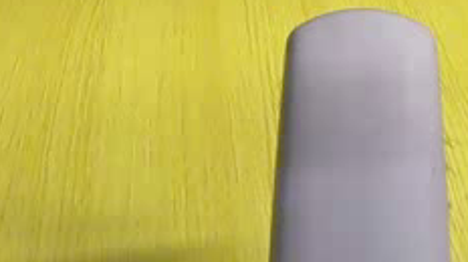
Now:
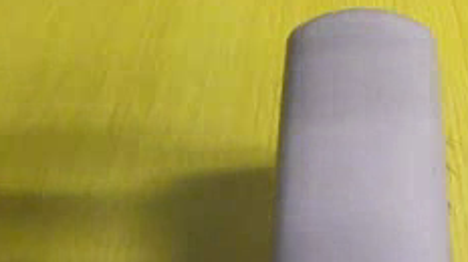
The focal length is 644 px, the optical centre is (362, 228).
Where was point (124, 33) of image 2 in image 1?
[53, 125]
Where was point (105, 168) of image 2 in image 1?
[62, 246]
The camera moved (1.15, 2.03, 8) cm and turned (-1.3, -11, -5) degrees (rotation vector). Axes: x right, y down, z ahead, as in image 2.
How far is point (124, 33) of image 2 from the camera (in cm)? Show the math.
In image 1: (53, 125)
Lens distortion: too large to triangulate
Depth ≈ 28.8 cm
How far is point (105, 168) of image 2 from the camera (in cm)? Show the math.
In image 1: (62, 246)
Lens distortion: too large to triangulate
Depth ≈ 24.2 cm
